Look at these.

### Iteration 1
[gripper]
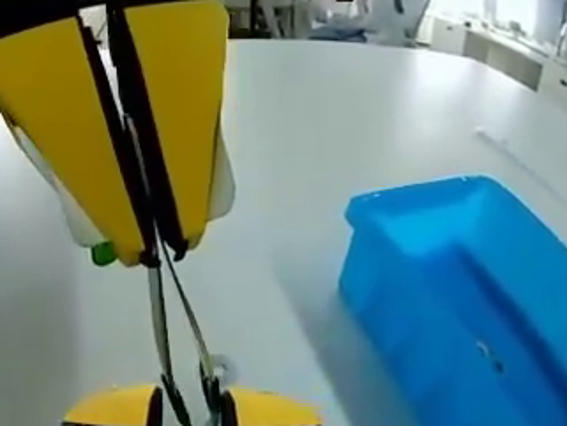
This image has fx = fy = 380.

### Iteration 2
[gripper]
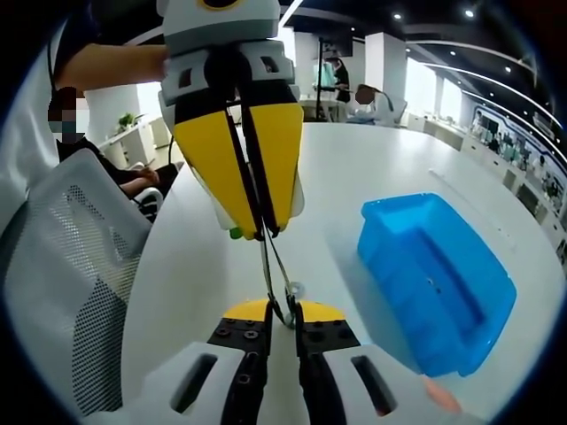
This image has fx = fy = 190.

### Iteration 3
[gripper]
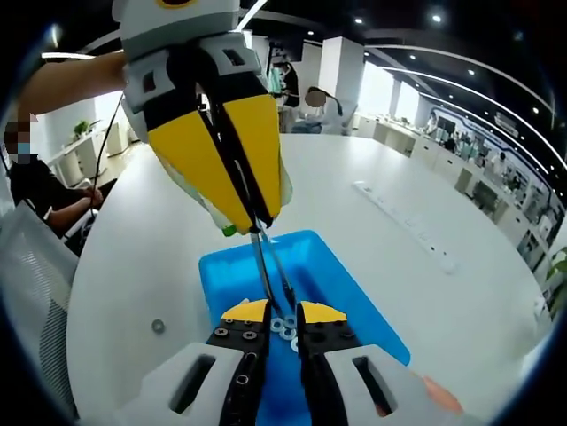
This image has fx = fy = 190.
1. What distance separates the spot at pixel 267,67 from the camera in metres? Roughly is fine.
Approximately 1.33 m
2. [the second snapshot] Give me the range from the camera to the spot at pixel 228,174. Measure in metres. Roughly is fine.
Approximately 0.06 m
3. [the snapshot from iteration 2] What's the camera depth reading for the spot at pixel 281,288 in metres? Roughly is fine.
Approximately 0.15 m
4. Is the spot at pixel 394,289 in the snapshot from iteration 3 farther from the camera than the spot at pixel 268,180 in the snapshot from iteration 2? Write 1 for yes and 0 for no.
1
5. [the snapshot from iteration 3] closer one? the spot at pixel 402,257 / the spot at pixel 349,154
The spot at pixel 402,257
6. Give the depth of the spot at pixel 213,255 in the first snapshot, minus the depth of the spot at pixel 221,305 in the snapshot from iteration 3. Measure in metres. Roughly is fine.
0.04 m
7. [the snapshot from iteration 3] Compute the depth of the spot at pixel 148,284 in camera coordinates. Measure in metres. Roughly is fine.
Approximately 0.17 m
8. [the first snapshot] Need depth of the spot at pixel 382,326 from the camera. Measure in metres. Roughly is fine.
Approximately 0.16 m
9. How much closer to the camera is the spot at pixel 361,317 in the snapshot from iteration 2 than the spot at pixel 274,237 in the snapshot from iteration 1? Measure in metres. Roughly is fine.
0.10 m
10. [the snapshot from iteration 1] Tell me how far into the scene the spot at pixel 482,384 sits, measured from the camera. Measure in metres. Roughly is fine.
Approximately 0.11 m
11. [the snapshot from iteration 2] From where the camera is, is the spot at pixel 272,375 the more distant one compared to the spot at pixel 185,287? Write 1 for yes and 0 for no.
0
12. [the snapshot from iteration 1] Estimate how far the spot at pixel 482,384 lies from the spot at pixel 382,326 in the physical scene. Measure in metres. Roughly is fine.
Approximately 0.06 m
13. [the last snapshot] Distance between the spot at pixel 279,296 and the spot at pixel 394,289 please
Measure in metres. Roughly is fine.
Approximately 0.15 m
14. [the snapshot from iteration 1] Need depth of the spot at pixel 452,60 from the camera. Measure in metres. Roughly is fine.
Approximately 0.83 m
